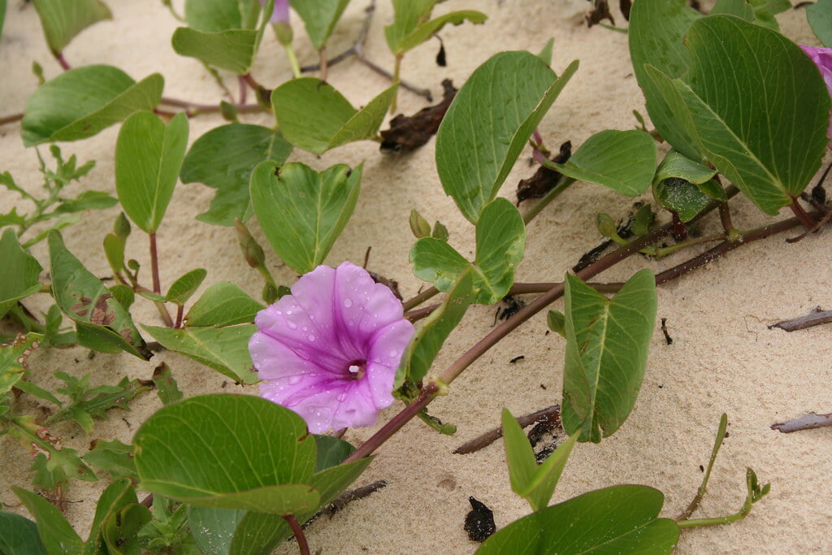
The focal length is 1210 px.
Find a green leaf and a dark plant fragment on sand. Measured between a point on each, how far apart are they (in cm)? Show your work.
Green leaf: at (208, 462), depth ~ 37.2 cm
Dark plant fragment on sand: at (417, 124), depth ~ 55.5 cm
Difference in the image plane ~ 14.3 cm
Depth difference = 55.5 - 37.2 = 18.3 cm
Total distance = sqrt(difference in the image plane**2 + depth difference**2) = sqrt(14.3**2 + 18.3**2) = 23.2 cm
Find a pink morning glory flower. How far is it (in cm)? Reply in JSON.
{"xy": [332, 347], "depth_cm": 43.3}
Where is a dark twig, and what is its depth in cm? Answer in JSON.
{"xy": [498, 430], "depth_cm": 44.9}
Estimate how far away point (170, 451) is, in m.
0.37
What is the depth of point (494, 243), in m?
0.43
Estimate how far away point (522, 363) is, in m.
0.47
